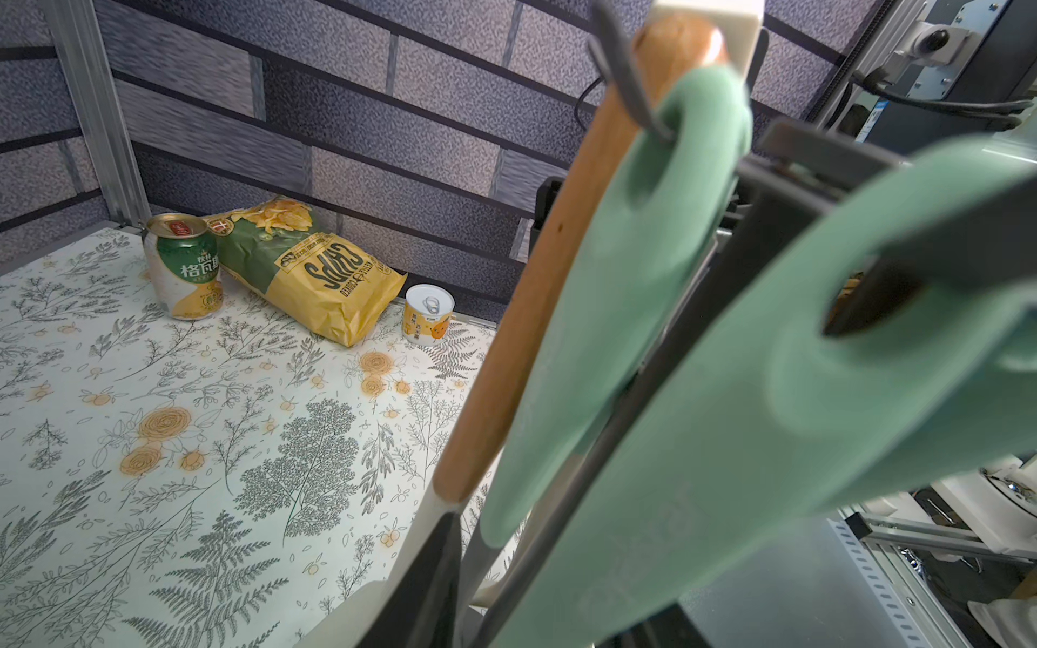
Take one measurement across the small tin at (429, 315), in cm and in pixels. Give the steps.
Physical size ≈ 6.8 cm
Edges: (404, 310), (449, 320)
Apparent size = sqrt((449 - 404)^2 + (320 - 310)^2) = 46 px
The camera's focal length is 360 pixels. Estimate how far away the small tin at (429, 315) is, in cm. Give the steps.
Depth = focal length * physical size / apparent size = 360 * 6.8 / 46 = 53.2 cm
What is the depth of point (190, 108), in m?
0.543
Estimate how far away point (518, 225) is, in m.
0.655
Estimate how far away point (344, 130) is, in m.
0.562
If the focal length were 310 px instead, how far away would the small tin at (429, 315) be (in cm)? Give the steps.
Depth = focal length * physical size / apparent size = 310 * 6.8 / 46 = 45.8 cm
